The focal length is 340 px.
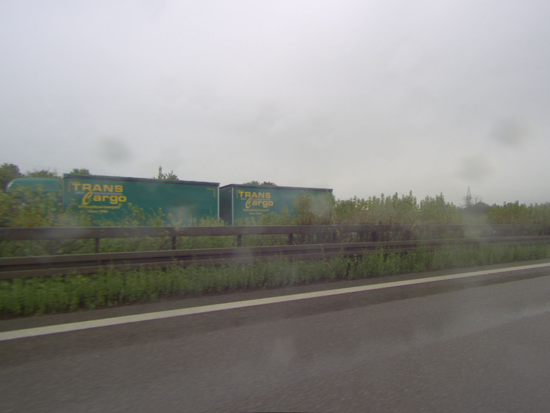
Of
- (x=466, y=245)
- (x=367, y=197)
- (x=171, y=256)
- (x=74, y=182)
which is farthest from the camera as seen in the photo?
(x=74, y=182)

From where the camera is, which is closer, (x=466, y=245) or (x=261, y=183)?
(x=466, y=245)

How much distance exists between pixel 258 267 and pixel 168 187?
523 inches

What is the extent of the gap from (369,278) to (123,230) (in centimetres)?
525

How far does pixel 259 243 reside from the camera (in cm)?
756

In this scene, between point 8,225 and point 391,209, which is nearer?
point 8,225

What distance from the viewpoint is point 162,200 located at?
1860cm

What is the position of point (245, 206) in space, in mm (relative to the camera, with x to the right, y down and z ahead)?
(-1841, -18, 21492)

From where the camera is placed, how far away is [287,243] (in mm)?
8919

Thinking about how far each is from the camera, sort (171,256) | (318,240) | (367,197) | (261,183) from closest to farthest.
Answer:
(171,256) → (318,240) → (367,197) → (261,183)

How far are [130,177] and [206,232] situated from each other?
12508 mm

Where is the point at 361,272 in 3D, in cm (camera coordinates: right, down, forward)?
(200, 146, 777)

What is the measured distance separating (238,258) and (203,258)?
68 cm

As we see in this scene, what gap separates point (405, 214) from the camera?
9.54 meters

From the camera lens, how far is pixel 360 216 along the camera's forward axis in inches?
359

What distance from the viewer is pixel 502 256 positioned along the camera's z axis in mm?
10967

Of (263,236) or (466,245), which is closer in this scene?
(263,236)

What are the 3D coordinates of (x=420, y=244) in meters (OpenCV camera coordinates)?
(3.93, 0.99, 9.04)

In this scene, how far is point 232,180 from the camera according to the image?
810 inches

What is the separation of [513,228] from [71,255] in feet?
45.9

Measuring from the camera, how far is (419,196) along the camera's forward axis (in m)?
10.9

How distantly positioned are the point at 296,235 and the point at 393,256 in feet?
8.47

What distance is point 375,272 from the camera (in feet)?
26.3
